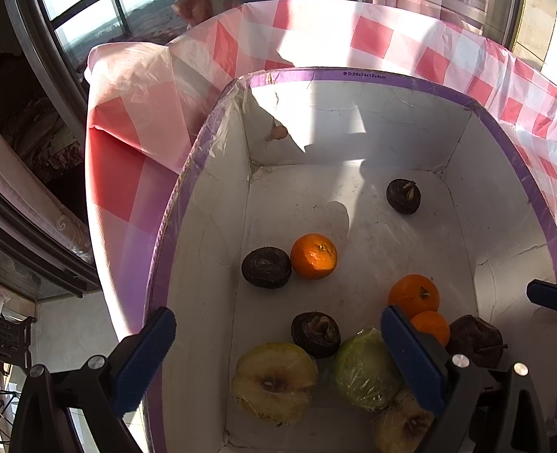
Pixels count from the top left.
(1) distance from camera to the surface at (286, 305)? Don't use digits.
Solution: twenty-one centimetres
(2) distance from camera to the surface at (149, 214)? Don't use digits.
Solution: thirteen centimetres
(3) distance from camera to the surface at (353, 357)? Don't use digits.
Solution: fifteen centimetres
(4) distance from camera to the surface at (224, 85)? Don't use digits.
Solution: twenty-three centimetres
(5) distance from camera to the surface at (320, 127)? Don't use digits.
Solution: twenty-four centimetres
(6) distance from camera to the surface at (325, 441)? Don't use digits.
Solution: fourteen centimetres
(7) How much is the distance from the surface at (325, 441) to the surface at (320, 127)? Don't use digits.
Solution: twenty-nine centimetres
